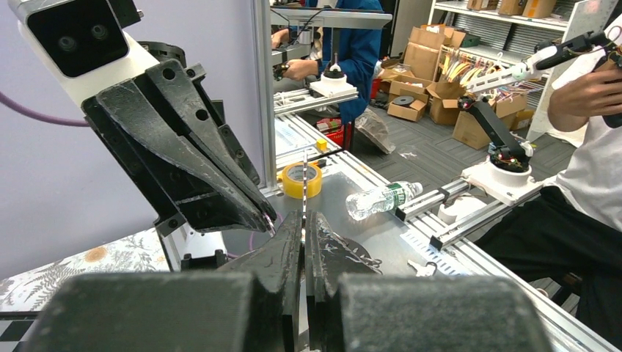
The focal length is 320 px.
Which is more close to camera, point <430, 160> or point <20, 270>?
Point <20, 270>.
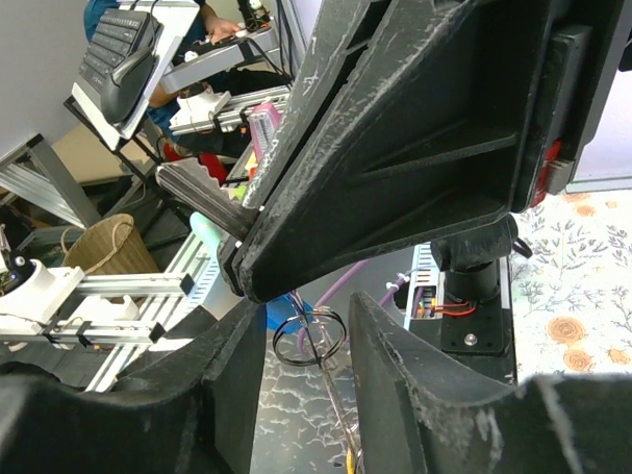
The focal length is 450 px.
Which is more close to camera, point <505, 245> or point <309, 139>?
Point <309, 139>.
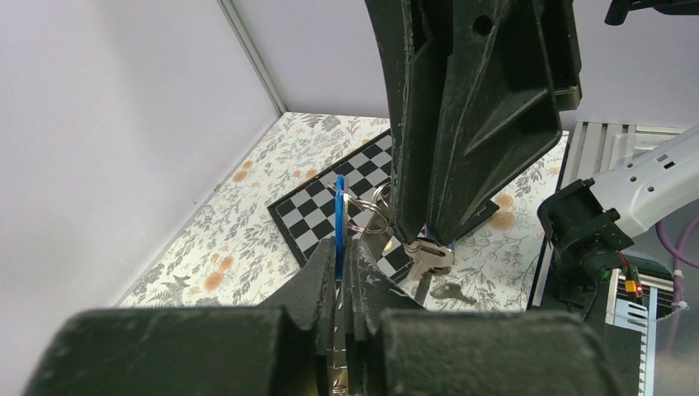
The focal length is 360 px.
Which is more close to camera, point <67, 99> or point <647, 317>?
Point <647, 317>.
